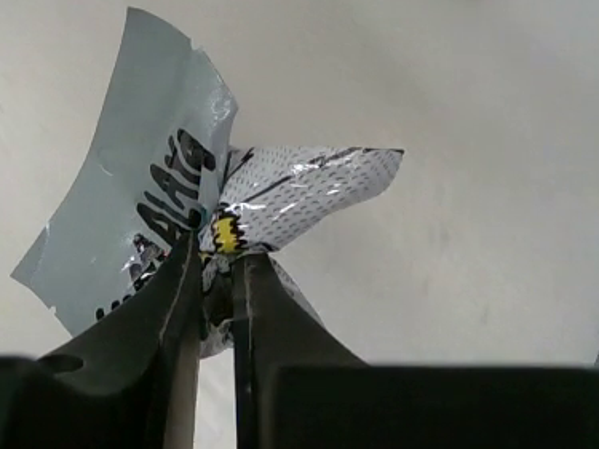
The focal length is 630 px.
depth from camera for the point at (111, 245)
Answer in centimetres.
Somewhere near 16.2 centimetres.
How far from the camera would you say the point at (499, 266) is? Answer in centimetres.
30.4 centimetres.
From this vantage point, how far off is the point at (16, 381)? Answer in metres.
Its depth is about 0.039 metres.
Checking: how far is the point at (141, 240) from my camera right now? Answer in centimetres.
It's roughly 15.4 centimetres from the lens.
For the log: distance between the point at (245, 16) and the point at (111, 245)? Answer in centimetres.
roughly 19.0 centimetres
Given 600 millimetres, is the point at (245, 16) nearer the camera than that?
yep
